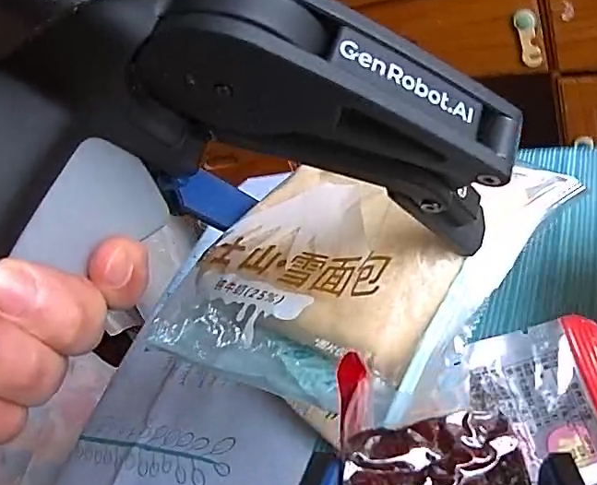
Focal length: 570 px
1. Depth to the spot at pixel (442, 51), please.
a) 805 millimetres b) 1390 millimetres
a)
2. Does the gap between the lens and the spot at pixel (495, 311) exceed 100 millimetres?
a) Yes b) No
a)
3. Estimate how far from the lens the spot at pixel (551, 240) is.
a) 184 millimetres b) 340 millimetres
b)
4. How far does the spot at pixel (28, 340) lie from the point of view of this shot?
a) 114 millimetres b) 485 millimetres c) 184 millimetres d) 299 millimetres
a)
